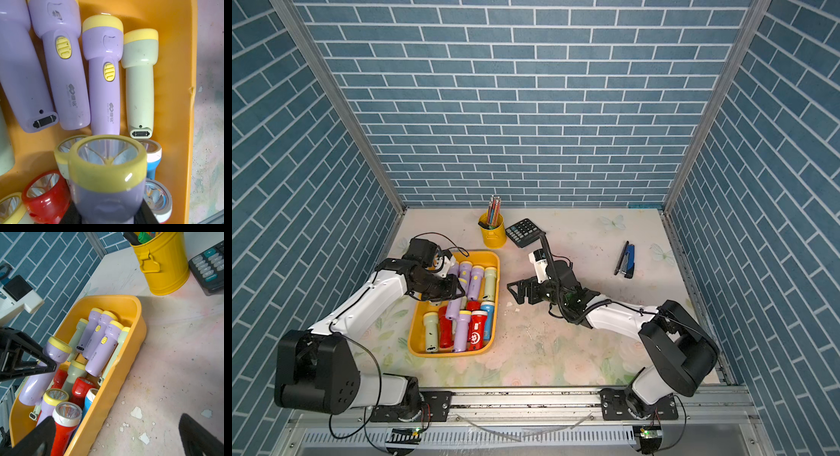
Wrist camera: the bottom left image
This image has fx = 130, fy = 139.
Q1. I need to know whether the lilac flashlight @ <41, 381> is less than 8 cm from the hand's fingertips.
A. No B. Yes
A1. A

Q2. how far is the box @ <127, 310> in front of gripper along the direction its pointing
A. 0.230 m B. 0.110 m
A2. A

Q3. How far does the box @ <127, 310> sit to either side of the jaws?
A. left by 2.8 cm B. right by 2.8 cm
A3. B

